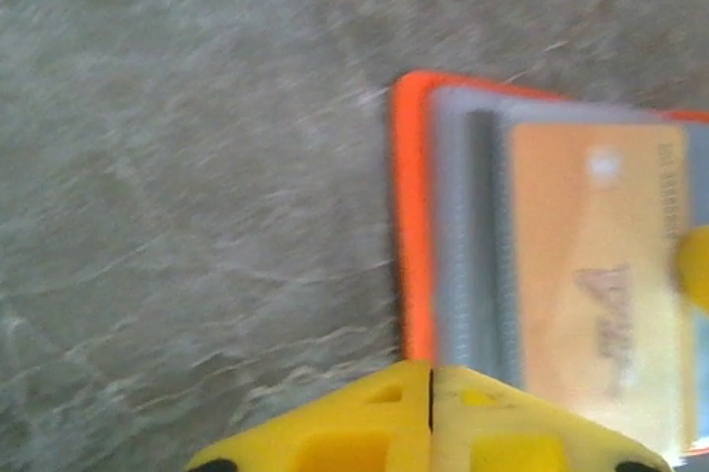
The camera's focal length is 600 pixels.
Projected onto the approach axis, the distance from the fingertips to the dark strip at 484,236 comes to four centimetres.
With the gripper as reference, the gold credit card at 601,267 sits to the right.
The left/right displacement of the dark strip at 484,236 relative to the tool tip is one centimetre to the right.
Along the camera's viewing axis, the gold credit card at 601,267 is fourteen centimetres out.
